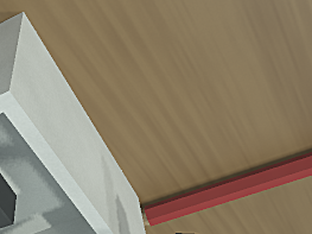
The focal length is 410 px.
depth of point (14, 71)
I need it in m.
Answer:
roughly 0.113 m
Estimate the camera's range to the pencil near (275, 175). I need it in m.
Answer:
roughly 0.211 m
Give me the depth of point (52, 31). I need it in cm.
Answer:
roughly 15.3 cm
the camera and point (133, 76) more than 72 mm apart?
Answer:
yes
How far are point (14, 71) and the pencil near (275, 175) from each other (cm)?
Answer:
roughly 14.3 cm
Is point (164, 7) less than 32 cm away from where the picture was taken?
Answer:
yes
